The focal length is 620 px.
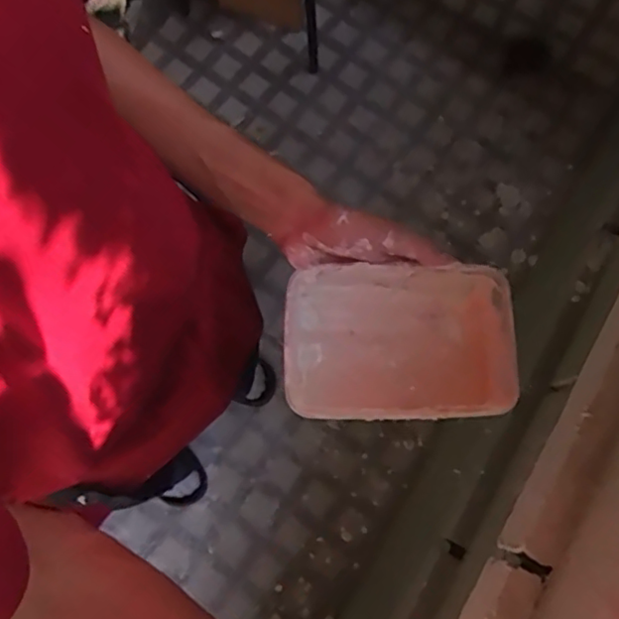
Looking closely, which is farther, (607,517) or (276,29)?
(276,29)

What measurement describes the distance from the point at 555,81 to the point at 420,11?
43.4 cm

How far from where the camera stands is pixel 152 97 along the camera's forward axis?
0.461 meters

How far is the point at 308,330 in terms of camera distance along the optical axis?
49.1 centimetres

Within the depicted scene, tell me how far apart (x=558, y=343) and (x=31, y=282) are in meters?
0.958

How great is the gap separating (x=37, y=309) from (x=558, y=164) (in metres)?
1.699

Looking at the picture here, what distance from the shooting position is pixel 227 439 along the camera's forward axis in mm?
1489

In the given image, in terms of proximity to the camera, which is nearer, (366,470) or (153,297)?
(153,297)

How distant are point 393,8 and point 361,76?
23.4 cm

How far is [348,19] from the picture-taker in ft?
5.798

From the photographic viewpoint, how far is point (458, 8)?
1790mm

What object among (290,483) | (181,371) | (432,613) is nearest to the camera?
(181,371)

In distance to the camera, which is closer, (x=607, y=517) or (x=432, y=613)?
(x=607, y=517)

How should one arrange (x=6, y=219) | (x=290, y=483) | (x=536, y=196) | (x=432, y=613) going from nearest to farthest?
(x=6, y=219) < (x=432, y=613) < (x=290, y=483) < (x=536, y=196)

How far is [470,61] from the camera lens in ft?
5.636

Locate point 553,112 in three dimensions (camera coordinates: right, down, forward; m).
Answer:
(0.699, -0.565, 1.782)

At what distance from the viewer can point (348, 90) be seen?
174.5 cm

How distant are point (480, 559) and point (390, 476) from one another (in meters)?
0.603

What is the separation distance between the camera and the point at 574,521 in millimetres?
680

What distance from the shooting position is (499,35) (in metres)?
1.785

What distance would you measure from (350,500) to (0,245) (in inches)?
52.00

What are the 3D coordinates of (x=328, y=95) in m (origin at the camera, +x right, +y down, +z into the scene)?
(0.054, -0.600, 1.743)

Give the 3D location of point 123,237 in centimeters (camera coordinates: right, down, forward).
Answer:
(-10.8, -4.2, 36.0)
